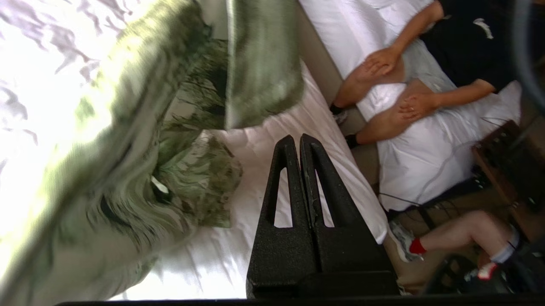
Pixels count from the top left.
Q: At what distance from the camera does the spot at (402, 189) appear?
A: around 1.36 m
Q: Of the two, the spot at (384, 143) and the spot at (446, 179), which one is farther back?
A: the spot at (384, 143)
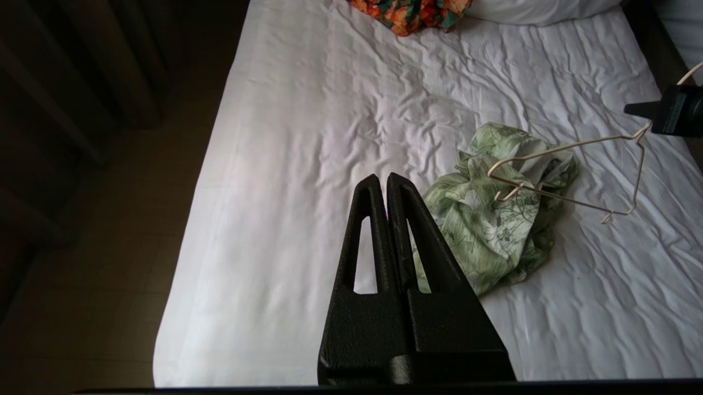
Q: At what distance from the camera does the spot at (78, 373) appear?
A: around 1.00 m
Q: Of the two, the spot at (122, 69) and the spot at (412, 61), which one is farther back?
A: the spot at (122, 69)
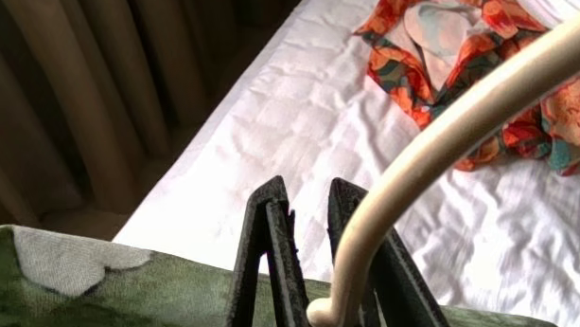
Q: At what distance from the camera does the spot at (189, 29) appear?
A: around 1.74 m
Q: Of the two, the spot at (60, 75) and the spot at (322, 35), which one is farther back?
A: the spot at (60, 75)
